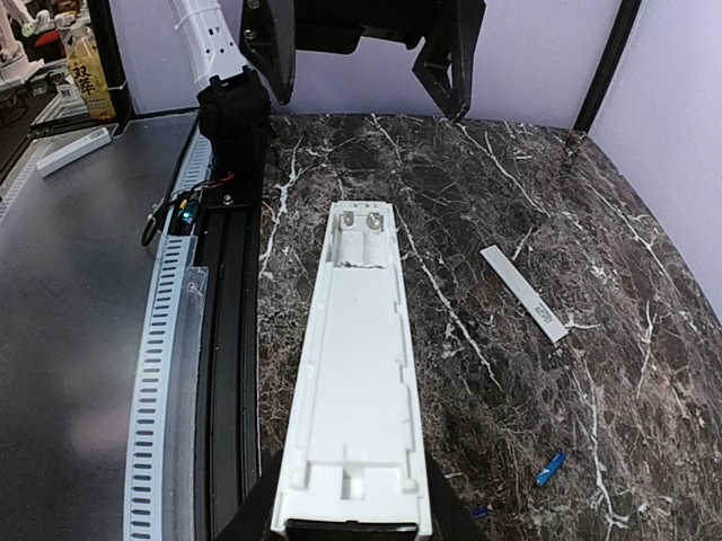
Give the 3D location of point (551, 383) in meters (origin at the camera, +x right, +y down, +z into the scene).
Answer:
(0.217, 0.121, 0.367)

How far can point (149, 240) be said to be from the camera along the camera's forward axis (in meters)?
0.447

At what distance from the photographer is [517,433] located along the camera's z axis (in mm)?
333

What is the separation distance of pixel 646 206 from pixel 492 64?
416 mm

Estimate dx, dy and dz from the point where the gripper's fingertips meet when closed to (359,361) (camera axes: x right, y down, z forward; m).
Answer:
(0.002, -0.030, 0.001)

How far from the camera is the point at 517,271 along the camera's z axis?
1.520 ft

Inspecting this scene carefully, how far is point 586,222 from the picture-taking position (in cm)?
53.9

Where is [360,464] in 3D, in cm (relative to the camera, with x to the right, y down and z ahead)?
(0.2, 3.8, 7.0)

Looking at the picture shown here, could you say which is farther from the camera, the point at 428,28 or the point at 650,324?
the point at 650,324

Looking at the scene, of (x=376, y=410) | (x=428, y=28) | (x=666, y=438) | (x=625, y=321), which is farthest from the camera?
(x=625, y=321)

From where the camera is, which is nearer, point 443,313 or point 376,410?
point 376,410

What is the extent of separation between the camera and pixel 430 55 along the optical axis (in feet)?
0.659

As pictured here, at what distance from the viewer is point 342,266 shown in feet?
0.432

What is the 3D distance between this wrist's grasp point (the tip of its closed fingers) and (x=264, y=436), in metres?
0.258

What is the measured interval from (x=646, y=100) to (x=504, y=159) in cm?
37.2

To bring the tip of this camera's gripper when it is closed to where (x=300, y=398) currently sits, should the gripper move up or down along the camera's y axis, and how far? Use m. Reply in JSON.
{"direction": "up", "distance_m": 0.023}

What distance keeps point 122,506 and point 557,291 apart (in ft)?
1.763

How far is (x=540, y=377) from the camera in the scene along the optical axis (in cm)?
37.3

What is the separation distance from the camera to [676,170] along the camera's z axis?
0.535 meters

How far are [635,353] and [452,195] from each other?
0.339 m

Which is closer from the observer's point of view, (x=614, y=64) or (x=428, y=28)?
(x=428, y=28)

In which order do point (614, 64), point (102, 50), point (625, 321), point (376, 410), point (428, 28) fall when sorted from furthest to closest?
point (614, 64) > point (102, 50) > point (625, 321) > point (428, 28) > point (376, 410)

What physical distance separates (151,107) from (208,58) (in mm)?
346

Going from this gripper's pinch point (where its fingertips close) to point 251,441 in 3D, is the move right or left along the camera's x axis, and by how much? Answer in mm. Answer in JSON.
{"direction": "left", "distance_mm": 89}

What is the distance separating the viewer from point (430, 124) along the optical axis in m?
0.674

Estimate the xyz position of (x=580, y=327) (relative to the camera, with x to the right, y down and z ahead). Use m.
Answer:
(0.282, 0.069, 0.414)
